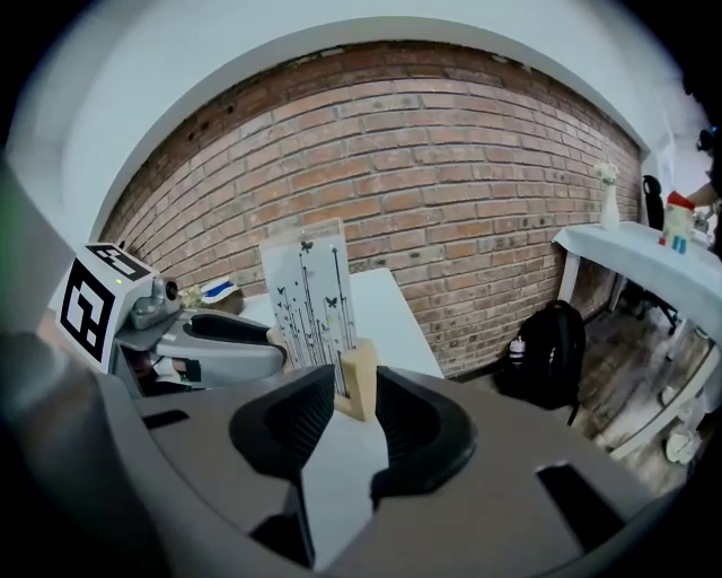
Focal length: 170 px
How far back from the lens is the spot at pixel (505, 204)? around 0.431 m
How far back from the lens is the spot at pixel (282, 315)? around 0.140 m
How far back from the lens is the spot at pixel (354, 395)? around 0.121 m
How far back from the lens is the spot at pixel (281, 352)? around 0.134 m
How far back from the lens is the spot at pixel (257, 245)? around 0.499 m
